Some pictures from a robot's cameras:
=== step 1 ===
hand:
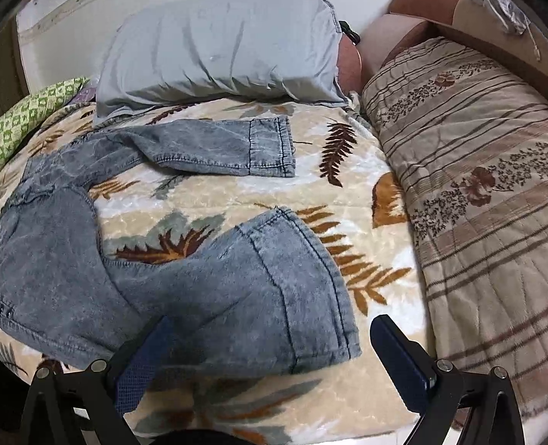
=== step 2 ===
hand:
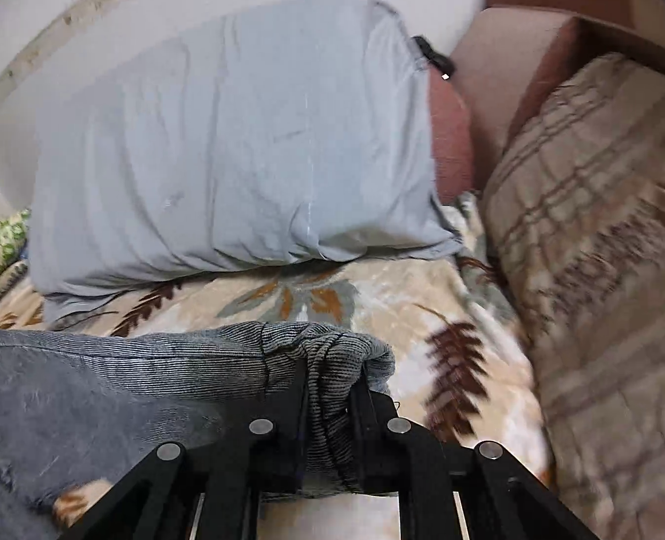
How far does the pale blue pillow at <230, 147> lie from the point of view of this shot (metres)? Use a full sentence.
From the viewpoint of this photo, the pale blue pillow at <230, 147> is 0.289m away.
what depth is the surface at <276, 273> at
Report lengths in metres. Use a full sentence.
Looking through the camera, the surface at <276, 273> is about 0.362m away.
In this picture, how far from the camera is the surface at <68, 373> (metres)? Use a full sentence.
Looking through the camera, the surface at <68, 373> is about 0.138m away.
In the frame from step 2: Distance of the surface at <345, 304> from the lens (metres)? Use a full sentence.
The camera sees the surface at <345, 304> at a depth of 0.319m.
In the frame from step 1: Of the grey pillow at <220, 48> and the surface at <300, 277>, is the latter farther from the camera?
no
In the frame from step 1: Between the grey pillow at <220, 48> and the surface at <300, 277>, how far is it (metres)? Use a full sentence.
Between the surface at <300, 277> and the grey pillow at <220, 48>, the distance is 0.515m.
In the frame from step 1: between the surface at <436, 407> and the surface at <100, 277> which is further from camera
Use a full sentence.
Looking at the surface at <436, 407> and the surface at <100, 277>, the one further back is the surface at <100, 277>.
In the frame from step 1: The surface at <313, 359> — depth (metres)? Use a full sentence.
The surface at <313, 359> has a depth from the camera of 0.155m.
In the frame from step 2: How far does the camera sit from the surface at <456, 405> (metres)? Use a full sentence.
From where the picture was taken, the surface at <456, 405> is about 0.229m away.
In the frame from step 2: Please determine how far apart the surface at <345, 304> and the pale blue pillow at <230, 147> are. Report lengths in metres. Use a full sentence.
As the crow flies, the surface at <345, 304> to the pale blue pillow at <230, 147> is 0.205m.
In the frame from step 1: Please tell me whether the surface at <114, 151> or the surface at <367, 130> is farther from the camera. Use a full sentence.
Looking at the surface at <114, 151> and the surface at <367, 130>, the one further back is the surface at <367, 130>.
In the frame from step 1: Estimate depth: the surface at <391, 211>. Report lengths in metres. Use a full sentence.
The surface at <391, 211> has a depth from the camera of 0.293m.
